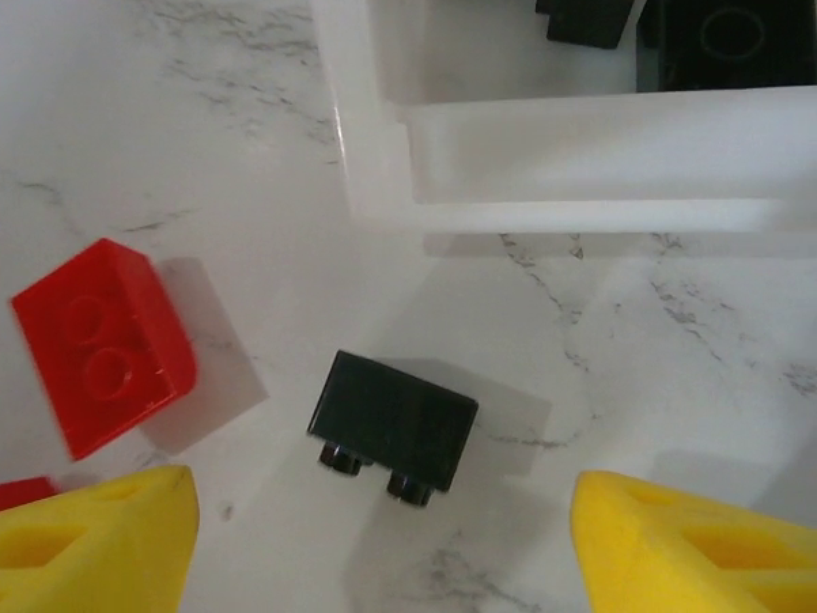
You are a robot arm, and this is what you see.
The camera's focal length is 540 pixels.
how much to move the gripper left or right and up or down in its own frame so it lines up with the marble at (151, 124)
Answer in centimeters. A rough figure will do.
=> Go 8 centimeters left and 5 centimeters up.
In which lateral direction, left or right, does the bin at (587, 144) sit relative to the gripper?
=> Right.
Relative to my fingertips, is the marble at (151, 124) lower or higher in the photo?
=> In the photo, the marble at (151, 124) appears higher than the fingertips.
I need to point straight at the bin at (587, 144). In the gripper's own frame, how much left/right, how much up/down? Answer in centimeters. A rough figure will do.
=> Move 4 centimeters right and 5 centimeters up.
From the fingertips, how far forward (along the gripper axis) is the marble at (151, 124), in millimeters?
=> 108 millimeters ahead.
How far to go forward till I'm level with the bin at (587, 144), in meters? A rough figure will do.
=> 0.03 meters.
